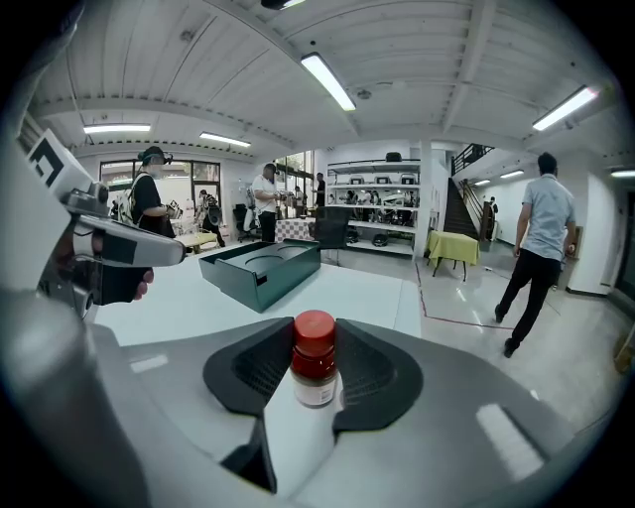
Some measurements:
| depth reading for the spot at pixel (229, 130) (m) | 2.7 |
| farther from viewpoint the spot at pixel (329, 255) vs the spot at pixel (351, 225) | spot at pixel (351, 225) |
| the spot at pixel (205, 297) distance from lens (m) | 0.3 |
| the spot at pixel (347, 172) distance to camera (m) | 3.3 |
| range the spot at pixel (351, 225) to the spot at pixel (329, 255) (m) | 1.1 |
| the spot at pixel (310, 126) camera distance (m) | 2.9 |
| the spot at pixel (387, 249) distance to camera (m) | 2.9 |
| straight-line distance the spot at pixel (347, 172) to the spot at pixel (229, 130) (m) | 3.0 |
